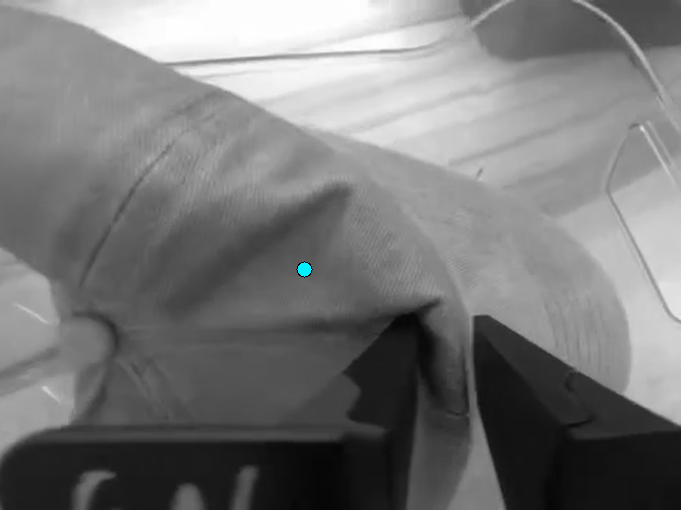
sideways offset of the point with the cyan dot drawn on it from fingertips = Left: 34 millimeters.
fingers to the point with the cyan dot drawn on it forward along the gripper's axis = 6 millimeters.
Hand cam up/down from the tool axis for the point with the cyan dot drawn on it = Up.
